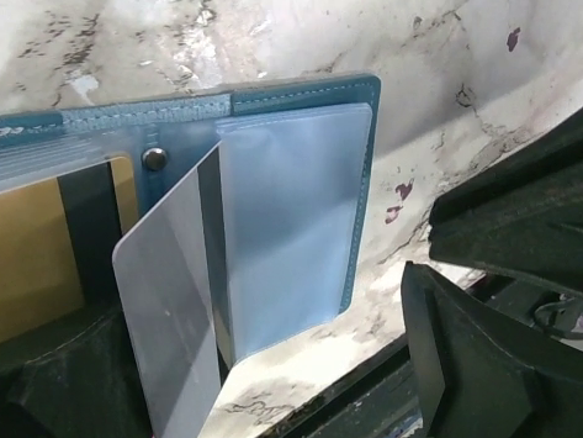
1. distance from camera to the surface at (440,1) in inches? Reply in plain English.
Somewhere near 6.6 inches.
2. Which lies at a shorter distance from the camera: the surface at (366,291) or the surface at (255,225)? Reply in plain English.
The surface at (255,225), it seems.
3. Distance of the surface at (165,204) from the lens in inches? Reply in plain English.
About 4.4 inches.
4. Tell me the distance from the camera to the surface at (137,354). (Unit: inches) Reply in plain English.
Depth: 4.3 inches.
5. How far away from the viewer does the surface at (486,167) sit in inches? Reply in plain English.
It's about 9.1 inches away.
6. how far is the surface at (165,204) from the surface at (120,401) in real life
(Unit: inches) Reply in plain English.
Roughly 1.7 inches.
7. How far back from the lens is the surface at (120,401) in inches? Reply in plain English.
About 4.0 inches from the camera.
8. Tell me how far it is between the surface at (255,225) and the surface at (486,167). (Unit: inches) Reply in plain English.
approx 5.3 inches
